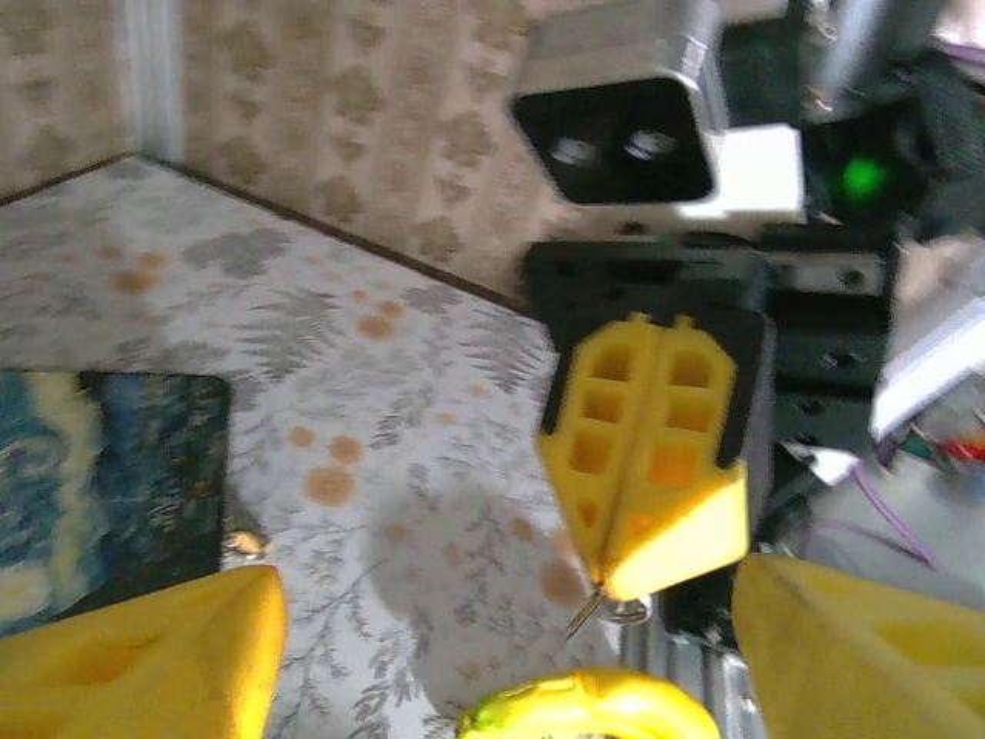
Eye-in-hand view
Aligning the TCP with the padlock at [243, 542] requires a shift to the left.
The gap from the gripper tips to the blue painted box at [108, 479] is around 33.1 cm.
